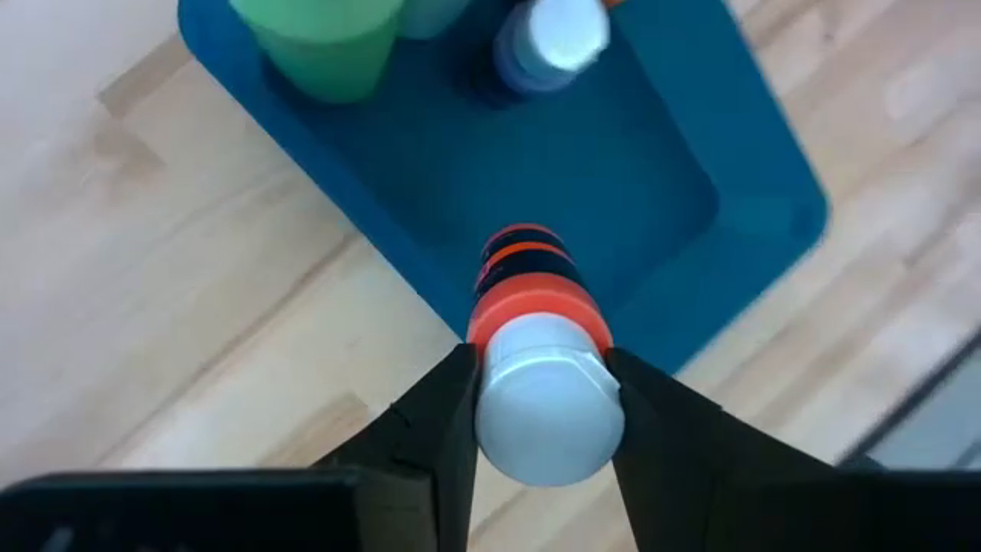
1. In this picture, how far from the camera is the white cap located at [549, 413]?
roughly 8.5 cm
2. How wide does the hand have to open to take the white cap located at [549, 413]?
roughly 2.4 cm
